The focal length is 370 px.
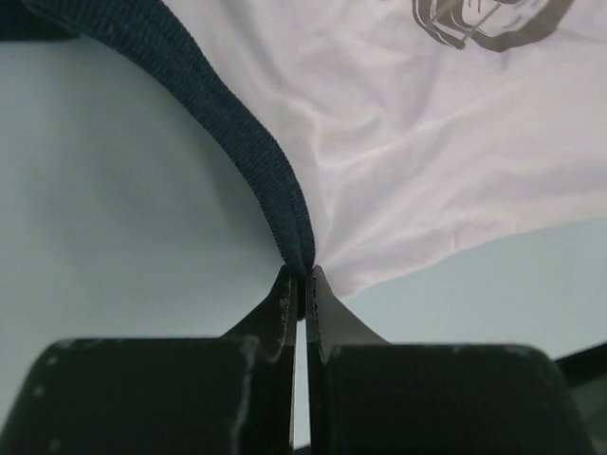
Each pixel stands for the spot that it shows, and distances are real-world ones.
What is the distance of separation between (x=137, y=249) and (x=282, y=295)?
0.067 m

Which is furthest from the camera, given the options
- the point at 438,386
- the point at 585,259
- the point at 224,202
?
the point at 585,259

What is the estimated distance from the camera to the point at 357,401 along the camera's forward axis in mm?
31

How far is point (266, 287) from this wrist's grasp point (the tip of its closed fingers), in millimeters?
25

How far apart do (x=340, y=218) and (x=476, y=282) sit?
107 millimetres

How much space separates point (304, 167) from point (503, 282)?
0.153 metres

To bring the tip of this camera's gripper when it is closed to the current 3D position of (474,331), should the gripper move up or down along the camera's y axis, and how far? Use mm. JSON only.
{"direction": "down", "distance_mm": 45}

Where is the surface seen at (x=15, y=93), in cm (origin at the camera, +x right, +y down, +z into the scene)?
(-8.8, -4.2, 11.1)

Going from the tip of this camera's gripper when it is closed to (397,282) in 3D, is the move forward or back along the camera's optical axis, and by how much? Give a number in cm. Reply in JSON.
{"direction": "forward", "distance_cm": 4.5}

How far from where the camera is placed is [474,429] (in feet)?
0.097

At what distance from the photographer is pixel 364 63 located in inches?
5.80

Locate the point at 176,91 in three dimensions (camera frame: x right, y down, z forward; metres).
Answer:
(-0.045, -0.048, 0.127)

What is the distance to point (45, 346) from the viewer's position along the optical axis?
139 mm

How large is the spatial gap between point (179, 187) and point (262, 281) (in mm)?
54

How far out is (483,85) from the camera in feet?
0.561

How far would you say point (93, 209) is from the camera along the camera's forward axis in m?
0.131

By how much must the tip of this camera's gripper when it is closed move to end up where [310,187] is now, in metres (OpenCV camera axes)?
(0.003, -0.035, 0.003)

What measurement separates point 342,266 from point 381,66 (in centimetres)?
8.7

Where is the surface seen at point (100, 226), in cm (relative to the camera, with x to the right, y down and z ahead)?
(-7.5, -0.2, 13.3)

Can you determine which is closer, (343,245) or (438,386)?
(438,386)

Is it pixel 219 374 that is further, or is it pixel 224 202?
pixel 224 202

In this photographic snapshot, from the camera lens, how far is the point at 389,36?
0.148 m

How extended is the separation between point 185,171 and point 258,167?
1.08 inches

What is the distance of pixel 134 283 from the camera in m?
0.144

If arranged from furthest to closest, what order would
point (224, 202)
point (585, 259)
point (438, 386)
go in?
point (585, 259)
point (224, 202)
point (438, 386)

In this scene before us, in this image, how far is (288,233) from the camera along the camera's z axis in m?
0.149
